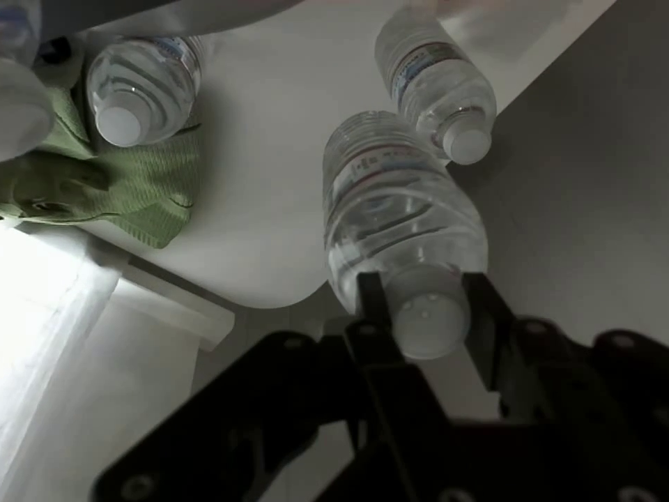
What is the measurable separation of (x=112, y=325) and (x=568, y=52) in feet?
3.495

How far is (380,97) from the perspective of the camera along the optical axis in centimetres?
47.8

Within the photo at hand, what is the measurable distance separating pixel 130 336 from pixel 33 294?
0.100 meters

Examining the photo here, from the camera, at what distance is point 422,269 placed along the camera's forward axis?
0.540ft

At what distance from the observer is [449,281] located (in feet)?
0.533

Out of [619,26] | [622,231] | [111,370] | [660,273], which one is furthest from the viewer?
[619,26]

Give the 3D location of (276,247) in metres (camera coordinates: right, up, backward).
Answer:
(-0.067, 0.004, -0.587)

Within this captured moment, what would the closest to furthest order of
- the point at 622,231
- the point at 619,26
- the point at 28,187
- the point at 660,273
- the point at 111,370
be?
the point at 28,187 → the point at 111,370 → the point at 660,273 → the point at 622,231 → the point at 619,26

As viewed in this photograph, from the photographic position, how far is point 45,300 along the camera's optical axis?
48.7 centimetres

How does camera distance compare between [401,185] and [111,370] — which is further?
[111,370]

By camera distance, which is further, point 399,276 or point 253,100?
point 253,100

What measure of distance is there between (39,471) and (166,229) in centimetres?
23.6

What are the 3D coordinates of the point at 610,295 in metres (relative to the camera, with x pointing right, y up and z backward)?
(0.423, -0.069, -0.788)

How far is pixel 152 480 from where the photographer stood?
0.081 meters

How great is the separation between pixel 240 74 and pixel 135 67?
0.169 metres

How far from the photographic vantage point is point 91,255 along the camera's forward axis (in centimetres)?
53.4

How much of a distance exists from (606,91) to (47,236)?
976mm

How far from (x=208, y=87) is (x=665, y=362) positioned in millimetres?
428

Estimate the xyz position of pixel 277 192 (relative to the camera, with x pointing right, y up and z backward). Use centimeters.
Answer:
(-6.1, 6.2, -53.8)

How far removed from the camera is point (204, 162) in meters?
0.506

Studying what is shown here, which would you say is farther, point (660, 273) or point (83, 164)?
point (660, 273)

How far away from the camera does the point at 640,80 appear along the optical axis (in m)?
0.928

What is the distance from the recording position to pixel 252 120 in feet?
1.586
